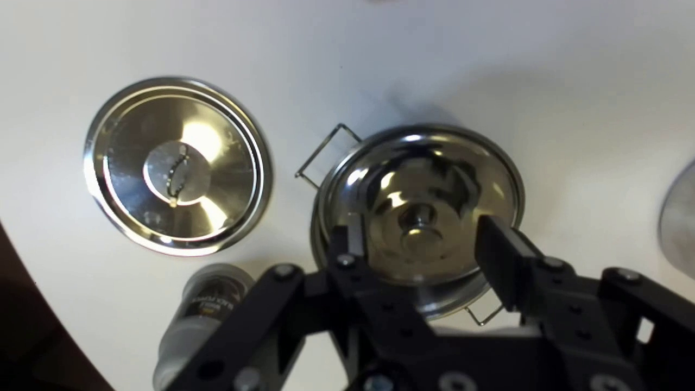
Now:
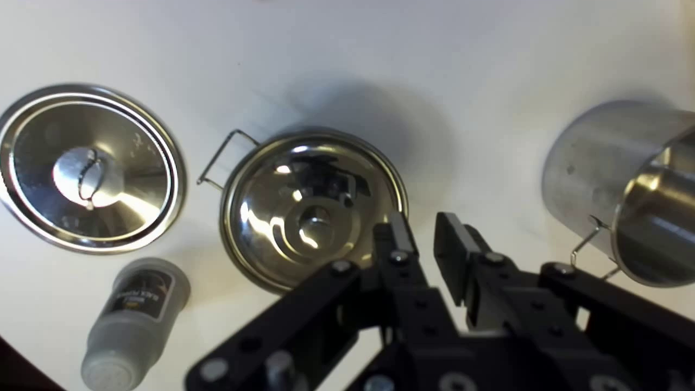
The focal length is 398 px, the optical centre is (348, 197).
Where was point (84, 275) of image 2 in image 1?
[157, 275]
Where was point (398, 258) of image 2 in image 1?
on the gripper
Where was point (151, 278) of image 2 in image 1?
[224, 285]
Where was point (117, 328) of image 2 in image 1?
[190, 335]
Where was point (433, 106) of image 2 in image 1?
[543, 123]
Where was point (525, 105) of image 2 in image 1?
[650, 128]
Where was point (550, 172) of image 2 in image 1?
[674, 206]
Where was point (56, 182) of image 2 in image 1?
[145, 176]
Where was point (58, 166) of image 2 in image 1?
[150, 159]
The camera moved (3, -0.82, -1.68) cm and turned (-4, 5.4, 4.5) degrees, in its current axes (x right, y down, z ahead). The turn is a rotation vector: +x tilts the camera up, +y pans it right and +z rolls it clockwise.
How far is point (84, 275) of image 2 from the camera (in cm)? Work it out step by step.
Match in image 1: (157, 275)
Lens distortion: small
Without the rotation = (157, 275) rotated by (4, -5.4, -4.5) degrees = (117, 266)
Shift in x = 117 - 84 = 33 px
Pixels from centre = 117 - 348 = -231 px
Depth = (focal length * move right - pixels from centre * move ahead) / shift = (398 * 3 - (-231) * (-1.68)) / 33 = (1194 - 388.08) / 33 = 805.92 / 33 = 24.4 cm
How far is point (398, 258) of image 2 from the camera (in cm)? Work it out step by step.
Match in image 1: it moves with the camera, so can't triangulate
Estimated depth ≈ 12.7 cm
